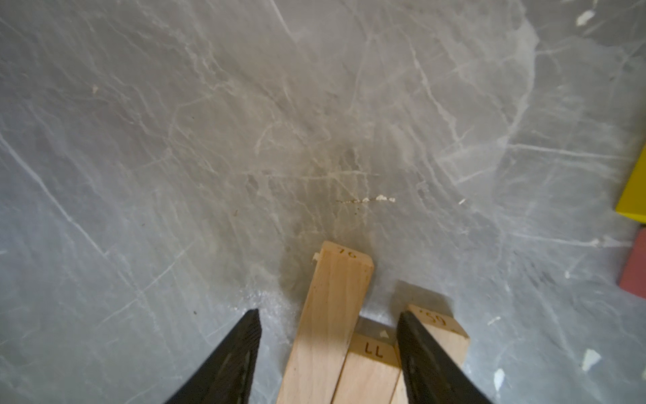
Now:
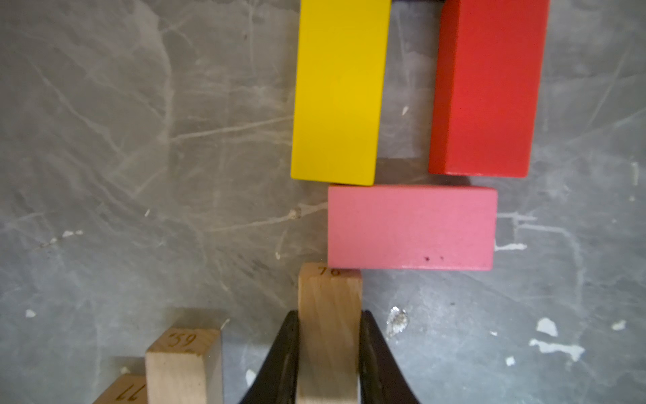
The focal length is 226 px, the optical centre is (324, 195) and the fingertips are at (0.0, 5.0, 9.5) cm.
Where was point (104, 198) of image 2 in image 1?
[428, 177]
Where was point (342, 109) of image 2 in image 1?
out of view
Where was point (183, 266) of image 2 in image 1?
[476, 258]
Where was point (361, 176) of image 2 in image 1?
out of view
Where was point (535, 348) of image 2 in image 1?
out of view
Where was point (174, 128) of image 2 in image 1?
[515, 136]
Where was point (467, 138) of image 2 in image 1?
out of view
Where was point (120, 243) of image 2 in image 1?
[426, 220]
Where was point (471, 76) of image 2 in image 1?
out of view
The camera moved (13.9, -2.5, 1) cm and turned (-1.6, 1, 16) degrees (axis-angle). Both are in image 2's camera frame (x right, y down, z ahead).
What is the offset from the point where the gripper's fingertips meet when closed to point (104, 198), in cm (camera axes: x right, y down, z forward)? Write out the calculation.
Same point in image 1: (428, 177)
Lens distortion: small
Corrected for the turn = (428, 177) rotated by (1.6, -1, -16) degrees = (414, 144)
Disparity in x = 414 - 104 = 310 px
Pixels from centre = 414 - 324 = 90 px
Depth = (focal length * move right - pixels from centre * move ahead) / disparity = (226 * 13.9 - 90 * 1) / 310 = (3141.4 - 90) / 310 = 3051.4 / 310 = 9.8 cm
Right of the camera = (x - centre x) * depth / focal length = (104 - 324) * 9.8 / 226 = -9.5 cm
Down from the camera = (y - centre y) * depth / focal length = (198 - 195) * 9.8 / 226 = 0.1 cm
From the fingertips = (right, down, depth) - fingertips = (-9.5, 0.1, 9.8) - (0.0, 5.0, 9.5) = (-9.5, -4.9, 0.3) cm
Is that point where the fingertips would close? no
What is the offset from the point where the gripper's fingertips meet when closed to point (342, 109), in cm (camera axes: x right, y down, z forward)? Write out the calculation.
Same point in image 1: out of view, so can't triangulate
Depth by eye ≈ 7.8 cm
Right of the camera ≈ 0.6 cm
Down from the camera ≈ -2.8 cm
From the fingertips = (right, down, depth) - fingertips = (0.6, -2.8, 7.8) - (0.0, 5.0, 9.5) = (0.6, -7.8, -1.7) cm
Is that point where the fingertips would close? no
